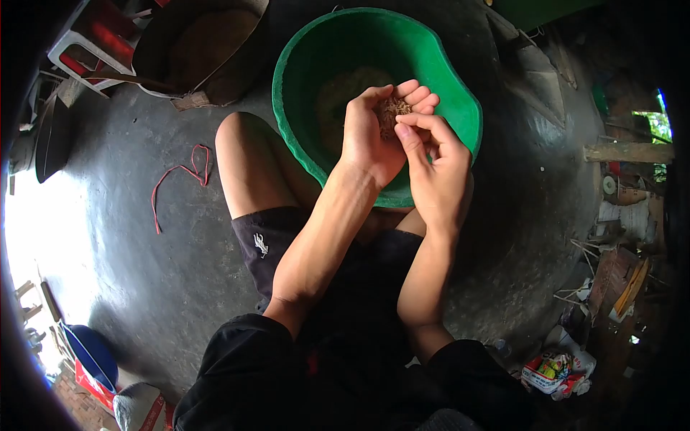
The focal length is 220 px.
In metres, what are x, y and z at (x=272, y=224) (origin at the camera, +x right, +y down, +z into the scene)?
(-0.124, 0.018, 0.375)

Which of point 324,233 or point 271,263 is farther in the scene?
point 271,263

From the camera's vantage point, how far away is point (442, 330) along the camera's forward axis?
29.6cm

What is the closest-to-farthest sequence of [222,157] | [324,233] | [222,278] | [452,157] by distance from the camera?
[452,157]
[324,233]
[222,157]
[222,278]

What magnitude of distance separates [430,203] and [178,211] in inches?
24.99

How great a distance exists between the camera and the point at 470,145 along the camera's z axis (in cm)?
42.4

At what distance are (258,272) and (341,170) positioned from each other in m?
0.257

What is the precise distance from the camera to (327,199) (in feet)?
0.806

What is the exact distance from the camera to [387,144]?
23.7cm

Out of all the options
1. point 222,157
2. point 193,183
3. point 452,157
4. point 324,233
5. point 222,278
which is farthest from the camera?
point 222,278

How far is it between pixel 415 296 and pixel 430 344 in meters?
0.084

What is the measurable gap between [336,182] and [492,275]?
2.758 ft

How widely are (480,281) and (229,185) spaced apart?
2.902 ft

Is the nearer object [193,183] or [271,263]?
[271,263]

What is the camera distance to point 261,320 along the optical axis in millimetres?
240

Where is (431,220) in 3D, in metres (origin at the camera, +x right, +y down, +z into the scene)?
(0.092, 0.006, 0.217)

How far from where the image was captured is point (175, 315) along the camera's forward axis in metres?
0.539

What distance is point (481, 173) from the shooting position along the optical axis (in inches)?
27.38

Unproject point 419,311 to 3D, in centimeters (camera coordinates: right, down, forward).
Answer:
(11.8, 15.0, 30.4)

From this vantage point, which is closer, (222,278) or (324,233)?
(324,233)

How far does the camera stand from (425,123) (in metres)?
0.200

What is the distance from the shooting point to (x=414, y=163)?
0.213 meters

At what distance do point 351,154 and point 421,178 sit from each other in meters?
0.074
